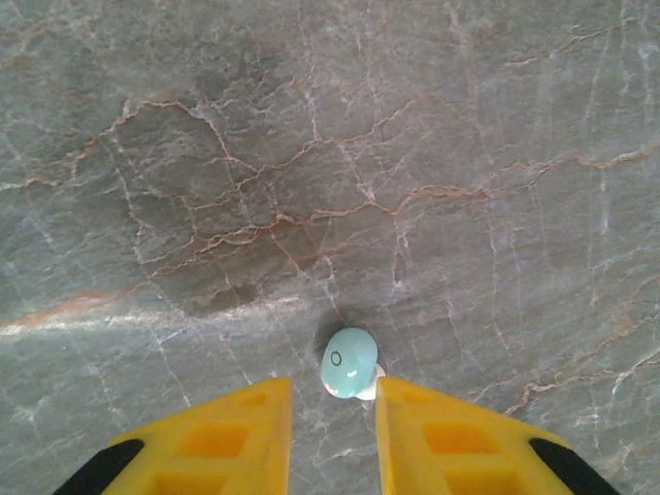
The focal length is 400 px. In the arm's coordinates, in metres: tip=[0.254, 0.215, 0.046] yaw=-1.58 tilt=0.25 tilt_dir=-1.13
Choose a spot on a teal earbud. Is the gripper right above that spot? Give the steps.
Teal earbud: at (349, 371)
Going straight down, the gripper lands at: (311, 324)
Error right in the picture ≈ 0.009 m
Error up in the picture ≈ -0.010 m
Picture right, in the arm's axes = (cos(yaw), sin(yaw)) = (cos(-1.58), sin(-1.58)) = (-0.009, -1.000)
Picture up, in the arm's axes = (-sin(yaw), cos(yaw)) = (1.000, -0.009)
Move = error right * picture right + error up * picture up = 0.009 * (-0.009, -1.000) + (-0.010) * (1.000, -0.009) = (-0.010, -0.009) m
New position = tip + move = (0.254, 0.215) + (-0.010, -0.009) = (0.244, 0.206) m
Distance to move = sqrt((-0.010)^2 + (-0.009)^2) = 0.013 m
Lined up (within 0.02 m)? 0.013 < 0.02, so yes
